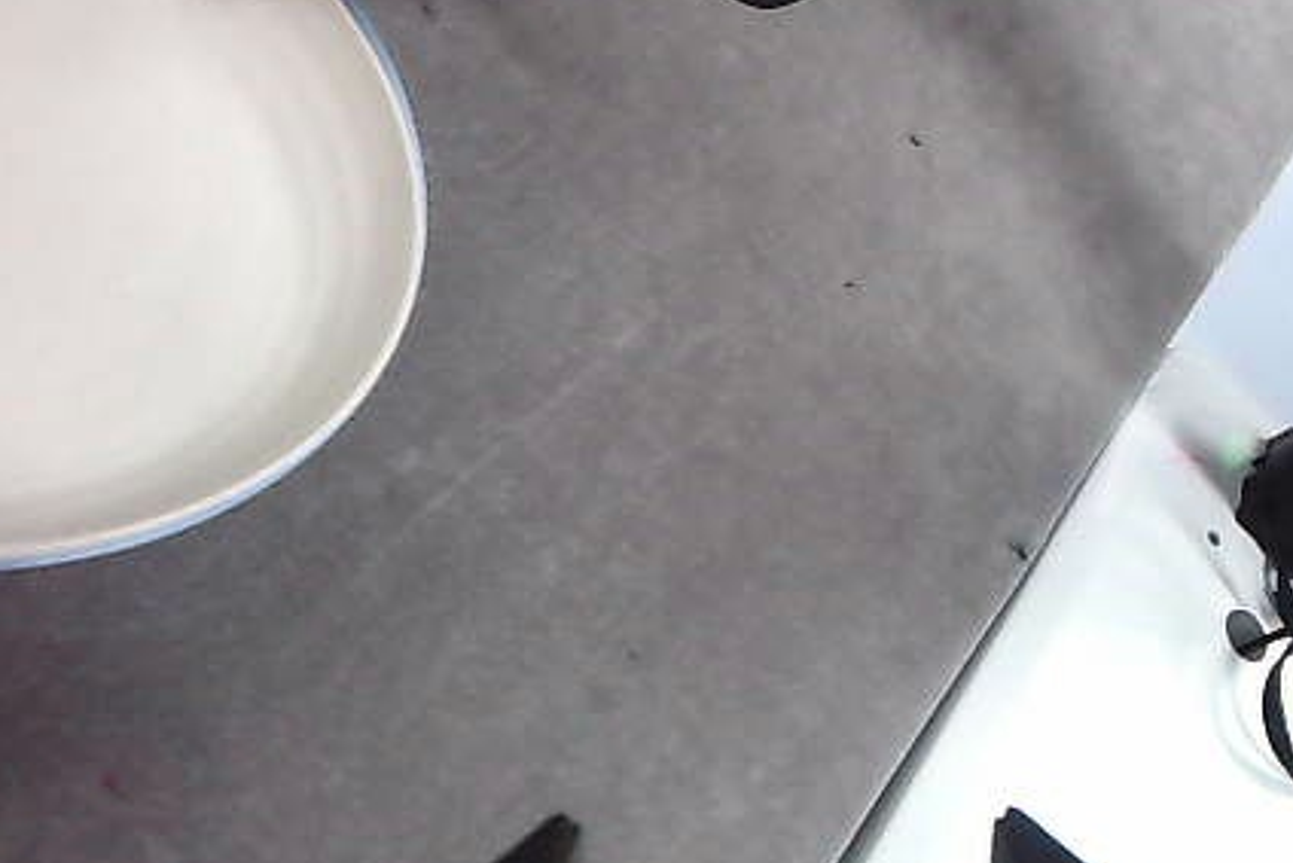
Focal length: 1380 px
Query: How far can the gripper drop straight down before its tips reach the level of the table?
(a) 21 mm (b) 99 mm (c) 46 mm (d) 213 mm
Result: (d) 213 mm
